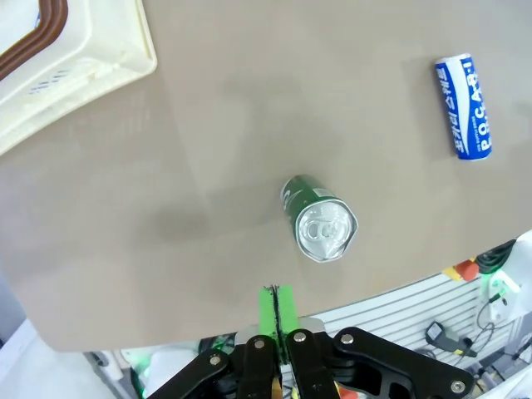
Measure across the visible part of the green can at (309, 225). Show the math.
Actual size ≈ 4.8 cm
Opposite edges: (296, 242), (333, 194)
Size in the image = sqrt((333 - 296)^2 + (242 - 194)^2) = 61 px
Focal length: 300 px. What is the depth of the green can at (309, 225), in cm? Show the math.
Distance from the camera = focal length * actual size / size in the image = 300 * 4.8 / 61 = 23.6 cm
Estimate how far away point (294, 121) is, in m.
0.332
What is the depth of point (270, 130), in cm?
33.2
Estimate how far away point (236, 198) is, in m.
0.349
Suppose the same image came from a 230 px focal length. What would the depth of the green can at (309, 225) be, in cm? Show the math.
Distance from the camera = focal length * actual size / size in the image = 230 * 4.8 / 61 = 18.1 cm
